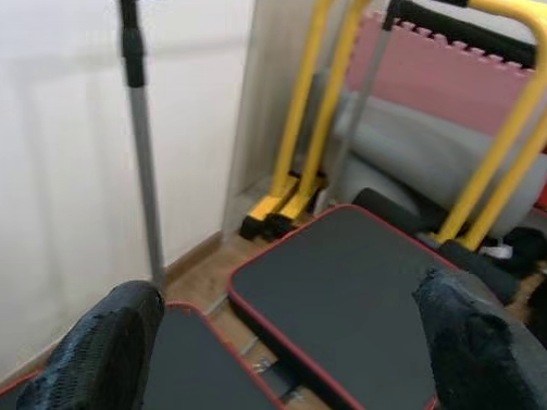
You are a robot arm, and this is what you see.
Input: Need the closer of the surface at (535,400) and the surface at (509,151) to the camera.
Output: The surface at (535,400).
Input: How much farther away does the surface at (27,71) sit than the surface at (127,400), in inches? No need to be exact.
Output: Around 20 inches.
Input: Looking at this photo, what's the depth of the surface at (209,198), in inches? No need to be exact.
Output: Around 43 inches.
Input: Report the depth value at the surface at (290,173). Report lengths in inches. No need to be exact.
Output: Around 56 inches.
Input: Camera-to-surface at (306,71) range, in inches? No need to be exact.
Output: Around 45 inches.
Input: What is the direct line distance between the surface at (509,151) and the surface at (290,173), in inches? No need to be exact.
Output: Around 24 inches.
